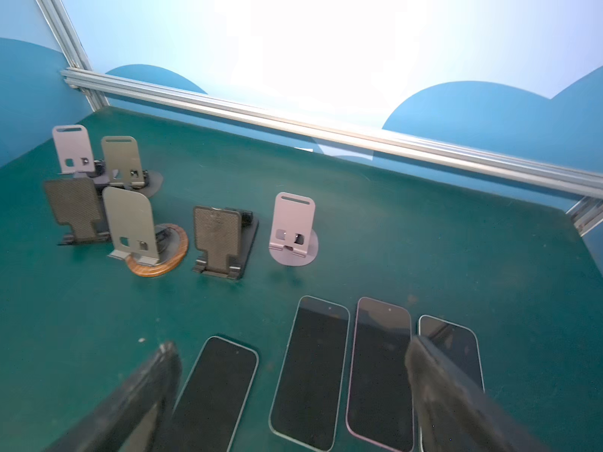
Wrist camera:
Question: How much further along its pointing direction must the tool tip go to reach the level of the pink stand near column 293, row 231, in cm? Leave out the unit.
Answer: 25.4

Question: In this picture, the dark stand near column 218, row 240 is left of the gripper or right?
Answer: left

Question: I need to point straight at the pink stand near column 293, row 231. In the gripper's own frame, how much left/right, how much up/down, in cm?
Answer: right 1.0, then down 10.6

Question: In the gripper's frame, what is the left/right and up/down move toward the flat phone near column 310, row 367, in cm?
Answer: right 2.9, then down 21.1

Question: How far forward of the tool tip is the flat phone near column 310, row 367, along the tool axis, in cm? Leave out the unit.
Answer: 13.0

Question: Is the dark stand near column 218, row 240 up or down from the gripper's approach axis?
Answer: down

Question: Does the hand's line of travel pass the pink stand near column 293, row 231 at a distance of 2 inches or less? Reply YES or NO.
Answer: NO

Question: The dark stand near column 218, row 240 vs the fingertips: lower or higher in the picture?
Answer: higher

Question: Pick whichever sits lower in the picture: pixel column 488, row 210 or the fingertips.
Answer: the fingertips

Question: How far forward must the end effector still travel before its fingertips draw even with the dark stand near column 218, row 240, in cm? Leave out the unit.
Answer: 23.8

